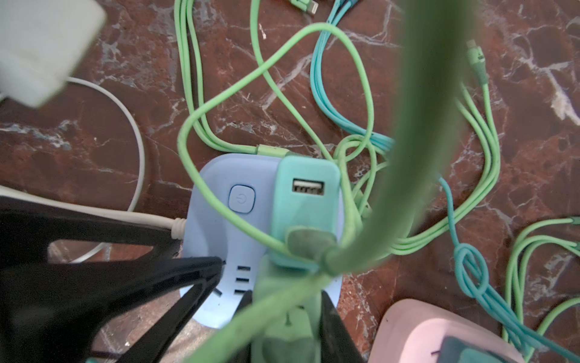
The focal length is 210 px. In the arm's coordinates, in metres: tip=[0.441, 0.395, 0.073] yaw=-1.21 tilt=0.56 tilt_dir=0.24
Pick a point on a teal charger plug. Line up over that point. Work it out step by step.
Teal charger plug: pixel (307, 191)
Where the gripper would land: (280, 299)
Gap right in the picture ≈ 0.009 m
Gap up in the picture ≈ 0.046 m
Picture right, in the arm's axes = (cos(yaw), sin(yaw)) = (cos(-1.21), sin(-1.21)) = (0.353, -0.936)
Picture up, in the arm's axes = (-sin(yaw), cos(yaw)) = (0.936, 0.353)
Move = gap right × picture right + gap up × picture up = 0.009 × (0.353, -0.936) + 0.046 × (0.936, 0.353) = (0.046, 0.008) m
Goal = tip + move = (0.441, 0.395) + (0.046, 0.008) = (0.487, 0.403) m
Distance to move = √(0.046² + 0.008²) = 0.047 m
Lined up before the move (within 0.02 m)? 0.047 ≥ 0.02, so no
